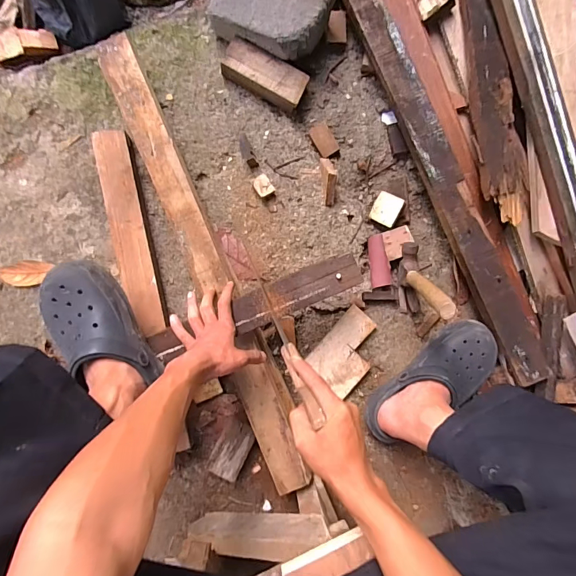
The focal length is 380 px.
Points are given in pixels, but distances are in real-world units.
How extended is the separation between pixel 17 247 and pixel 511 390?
87.7cm

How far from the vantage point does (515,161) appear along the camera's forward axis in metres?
0.64

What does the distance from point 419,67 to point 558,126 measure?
0.26 m

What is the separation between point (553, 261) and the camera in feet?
2.29

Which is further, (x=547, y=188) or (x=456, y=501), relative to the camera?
(x=456, y=501)

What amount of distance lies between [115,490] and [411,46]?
815mm

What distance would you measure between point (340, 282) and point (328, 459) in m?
0.26

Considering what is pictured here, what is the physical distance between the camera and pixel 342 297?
0.72m

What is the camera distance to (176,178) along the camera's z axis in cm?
62.7

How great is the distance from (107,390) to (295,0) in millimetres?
691

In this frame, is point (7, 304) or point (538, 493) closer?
point (538, 493)

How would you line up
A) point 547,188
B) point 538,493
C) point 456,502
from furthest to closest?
point 456,502, point 547,188, point 538,493

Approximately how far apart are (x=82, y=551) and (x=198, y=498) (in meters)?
0.50

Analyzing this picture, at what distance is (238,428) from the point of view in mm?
686

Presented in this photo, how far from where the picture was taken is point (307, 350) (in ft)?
2.40

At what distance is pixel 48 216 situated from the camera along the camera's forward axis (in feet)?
2.25

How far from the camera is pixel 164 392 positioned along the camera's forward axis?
39.9cm

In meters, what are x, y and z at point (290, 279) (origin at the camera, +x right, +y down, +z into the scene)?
(0.003, -0.013, 0.578)

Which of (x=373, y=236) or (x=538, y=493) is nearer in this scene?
(x=538, y=493)

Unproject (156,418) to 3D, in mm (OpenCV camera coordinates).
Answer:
(-124, 123, 356)

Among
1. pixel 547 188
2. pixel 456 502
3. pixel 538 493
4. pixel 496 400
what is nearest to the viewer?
pixel 538 493

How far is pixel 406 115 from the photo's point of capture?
2.223 feet

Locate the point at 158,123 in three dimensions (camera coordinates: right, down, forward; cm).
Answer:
(-21.4, -27.2, 62.8)
